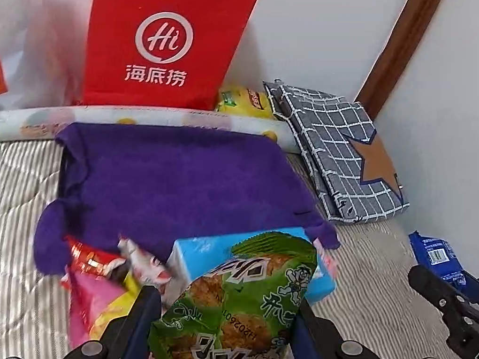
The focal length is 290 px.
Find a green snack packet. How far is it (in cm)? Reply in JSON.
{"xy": [221, 341], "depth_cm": 9.8}
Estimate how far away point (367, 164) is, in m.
0.546
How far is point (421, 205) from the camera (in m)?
0.588
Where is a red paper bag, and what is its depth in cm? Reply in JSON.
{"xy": [167, 23], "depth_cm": 33.7}
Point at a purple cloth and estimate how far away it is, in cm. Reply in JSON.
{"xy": [156, 187], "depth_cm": 37.1}
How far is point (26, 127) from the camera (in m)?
0.324
